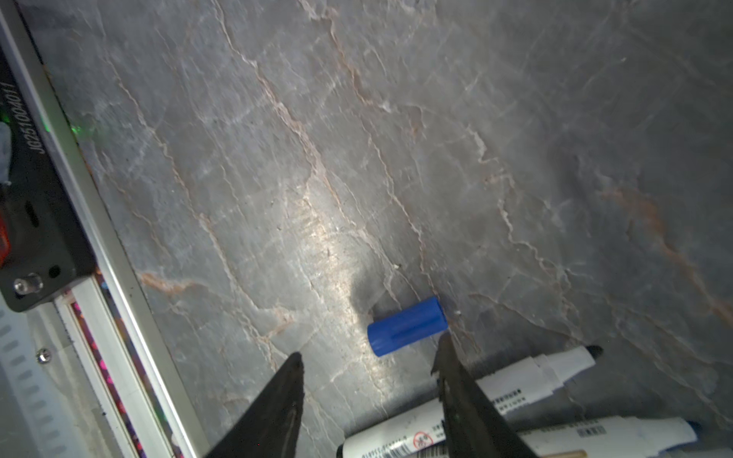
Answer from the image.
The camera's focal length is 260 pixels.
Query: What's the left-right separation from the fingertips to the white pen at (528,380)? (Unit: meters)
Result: I'd say 0.065 m right.
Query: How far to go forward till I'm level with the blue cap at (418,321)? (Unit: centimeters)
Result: Roughly 1.9 cm ahead of the tips.
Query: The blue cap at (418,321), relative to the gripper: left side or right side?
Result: right
